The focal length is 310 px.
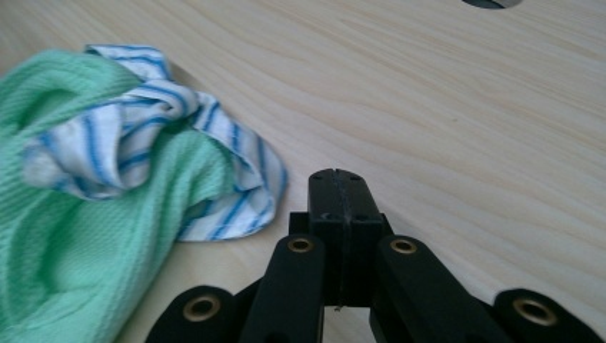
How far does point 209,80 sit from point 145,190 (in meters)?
0.083

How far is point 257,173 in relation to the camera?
128mm

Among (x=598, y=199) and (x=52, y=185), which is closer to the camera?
(x=52, y=185)

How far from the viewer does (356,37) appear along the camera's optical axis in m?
0.198

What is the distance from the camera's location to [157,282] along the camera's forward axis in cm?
12.2

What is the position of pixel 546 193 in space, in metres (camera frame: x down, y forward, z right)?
(0.010, 0.135, 0.107)

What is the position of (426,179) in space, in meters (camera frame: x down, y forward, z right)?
(0.004, 0.141, 0.057)

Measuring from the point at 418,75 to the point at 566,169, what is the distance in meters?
0.085

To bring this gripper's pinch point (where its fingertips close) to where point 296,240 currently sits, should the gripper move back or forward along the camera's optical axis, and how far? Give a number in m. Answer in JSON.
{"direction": "back", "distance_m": 0.042}

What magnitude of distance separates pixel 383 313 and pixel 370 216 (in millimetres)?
21

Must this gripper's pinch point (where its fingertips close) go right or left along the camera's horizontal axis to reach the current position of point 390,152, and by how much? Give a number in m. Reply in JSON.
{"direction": "right", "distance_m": 0.034}

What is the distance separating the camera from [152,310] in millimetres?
117

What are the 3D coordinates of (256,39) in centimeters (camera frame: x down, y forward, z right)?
(-8.5, 20.0, -3.0)

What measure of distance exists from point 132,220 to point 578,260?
0.176 metres

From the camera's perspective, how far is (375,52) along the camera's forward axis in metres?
0.189

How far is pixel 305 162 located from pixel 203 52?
0.106 meters

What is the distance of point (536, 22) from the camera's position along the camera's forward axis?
200 millimetres

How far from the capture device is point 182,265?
0.412ft

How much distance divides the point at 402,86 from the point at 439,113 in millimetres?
26

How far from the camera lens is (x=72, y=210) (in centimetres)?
12.5

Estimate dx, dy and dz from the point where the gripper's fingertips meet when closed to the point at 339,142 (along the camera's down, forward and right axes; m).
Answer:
(-0.021, 0.042, 0.009)

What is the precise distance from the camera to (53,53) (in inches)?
6.00

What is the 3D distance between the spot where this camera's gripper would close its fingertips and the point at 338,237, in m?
0.040
